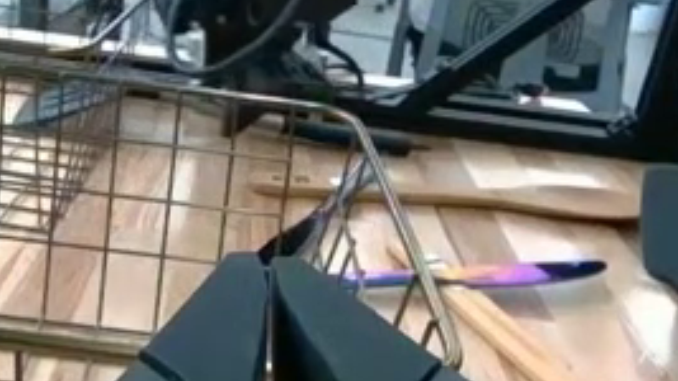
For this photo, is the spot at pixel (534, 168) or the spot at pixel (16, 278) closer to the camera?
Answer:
the spot at pixel (16, 278)
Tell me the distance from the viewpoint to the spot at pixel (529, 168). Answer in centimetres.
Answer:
84.6 centimetres
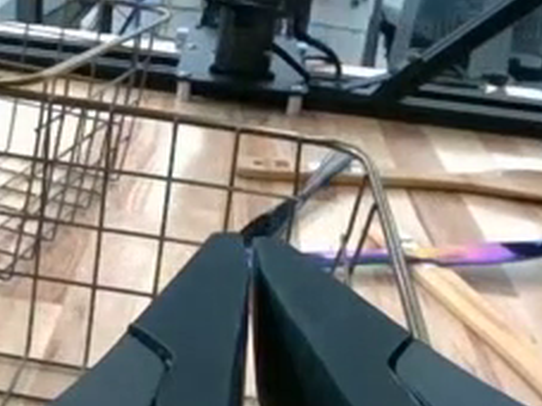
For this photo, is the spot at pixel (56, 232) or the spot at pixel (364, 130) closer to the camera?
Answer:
the spot at pixel (56, 232)
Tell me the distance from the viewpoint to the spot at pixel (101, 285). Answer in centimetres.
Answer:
42.4 centimetres
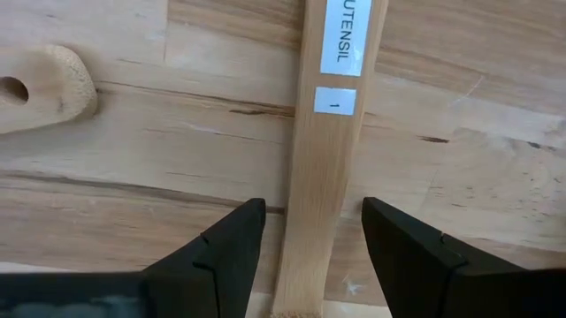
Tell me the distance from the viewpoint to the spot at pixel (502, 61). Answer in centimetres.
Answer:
9.6 centimetres
